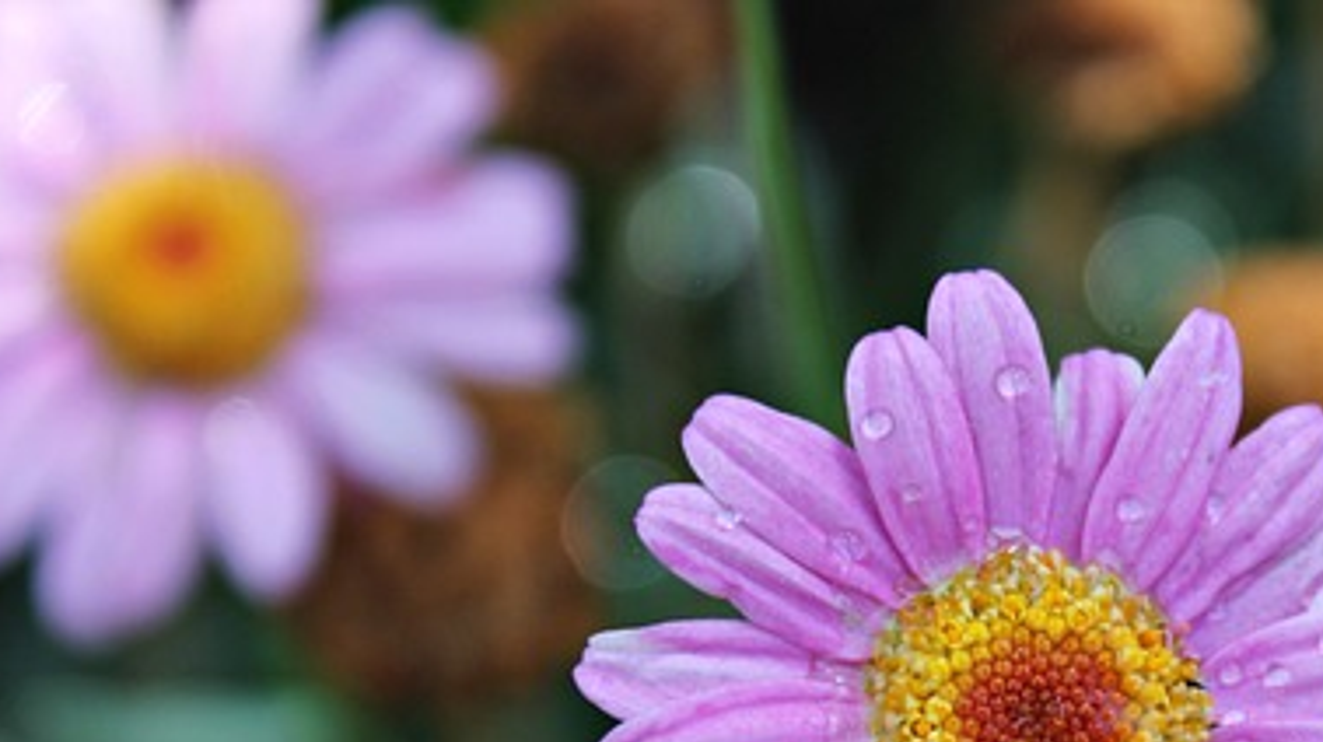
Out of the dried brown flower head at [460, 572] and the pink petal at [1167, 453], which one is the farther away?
The dried brown flower head
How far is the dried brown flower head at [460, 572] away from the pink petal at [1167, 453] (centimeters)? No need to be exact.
About 10 centimeters
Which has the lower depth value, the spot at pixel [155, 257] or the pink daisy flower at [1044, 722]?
The pink daisy flower at [1044, 722]
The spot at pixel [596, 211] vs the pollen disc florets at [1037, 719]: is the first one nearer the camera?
No
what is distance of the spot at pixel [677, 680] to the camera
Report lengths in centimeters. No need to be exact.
About 20 centimeters
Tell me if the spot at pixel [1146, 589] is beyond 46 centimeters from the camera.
No
